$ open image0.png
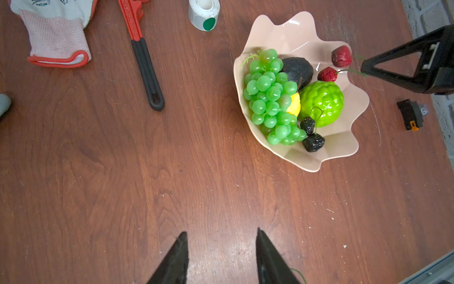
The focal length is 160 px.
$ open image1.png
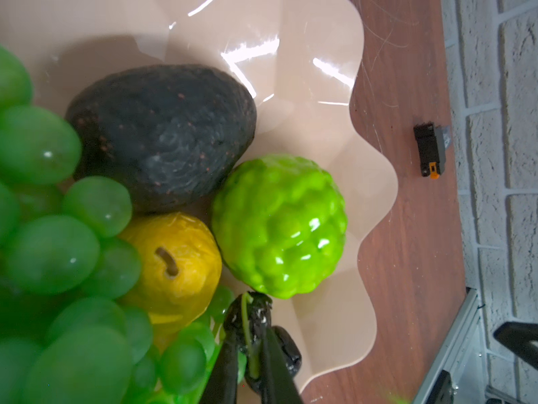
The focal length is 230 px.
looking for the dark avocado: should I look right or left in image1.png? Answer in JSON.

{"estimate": "left"}

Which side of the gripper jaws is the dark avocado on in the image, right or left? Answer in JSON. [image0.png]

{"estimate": "right"}

